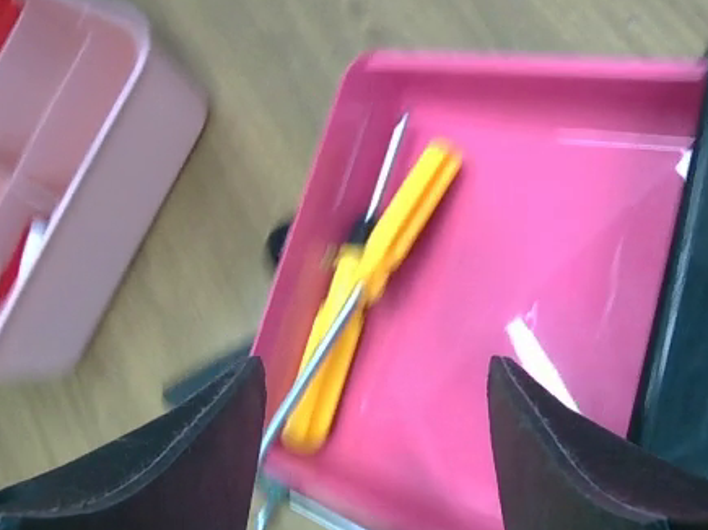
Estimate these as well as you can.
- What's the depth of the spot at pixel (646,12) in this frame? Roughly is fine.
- About 361 millimeters.
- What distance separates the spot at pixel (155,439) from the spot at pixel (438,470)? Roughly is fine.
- Around 157 millimeters.
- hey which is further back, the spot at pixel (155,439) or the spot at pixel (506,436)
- The more distant is the spot at pixel (506,436).
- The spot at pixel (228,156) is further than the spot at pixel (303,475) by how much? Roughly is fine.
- Around 194 millimeters deeper.
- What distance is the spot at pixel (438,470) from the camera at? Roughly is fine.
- I'd estimate 233 millimeters.
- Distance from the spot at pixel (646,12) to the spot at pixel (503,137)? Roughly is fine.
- About 181 millimeters, straight-line.
